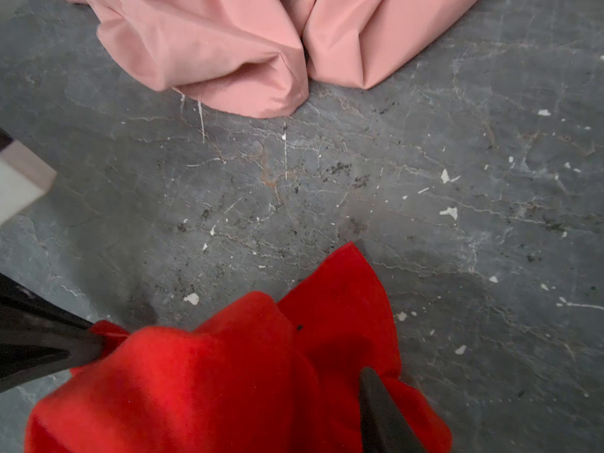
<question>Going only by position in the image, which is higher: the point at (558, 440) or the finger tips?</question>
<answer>The finger tips are higher in the image.</answer>
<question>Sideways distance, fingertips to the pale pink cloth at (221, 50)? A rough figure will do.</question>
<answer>The left/right displacement of the pale pink cloth at (221, 50) relative to the tool tip is 6 cm to the left.</answer>
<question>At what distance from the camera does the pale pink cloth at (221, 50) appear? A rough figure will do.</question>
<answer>In camera coordinates, the pale pink cloth at (221, 50) has a depth of 18 cm.</answer>
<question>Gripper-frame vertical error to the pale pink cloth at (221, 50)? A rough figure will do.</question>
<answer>Relative to where the jaws point in the wrist view, the pale pink cloth at (221, 50) is 11 cm up.</answer>
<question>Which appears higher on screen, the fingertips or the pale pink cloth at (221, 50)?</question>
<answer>The pale pink cloth at (221, 50) is higher in the image.</answer>
